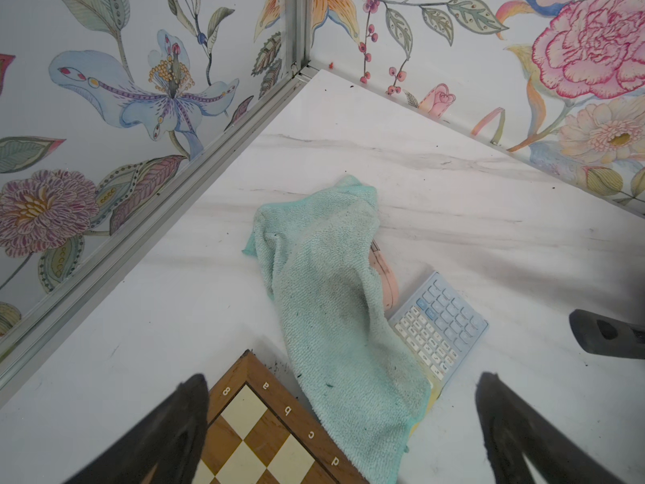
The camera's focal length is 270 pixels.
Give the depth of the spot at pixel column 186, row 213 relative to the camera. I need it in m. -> about 0.333 m
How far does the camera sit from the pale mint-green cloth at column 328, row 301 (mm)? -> about 250 mm
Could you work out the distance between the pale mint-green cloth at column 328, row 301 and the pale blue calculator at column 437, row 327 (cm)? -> about 12.3 cm
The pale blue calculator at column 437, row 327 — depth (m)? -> about 0.278 m
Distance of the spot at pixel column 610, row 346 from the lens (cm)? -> about 17.7 cm
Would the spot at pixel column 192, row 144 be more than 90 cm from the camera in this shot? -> no
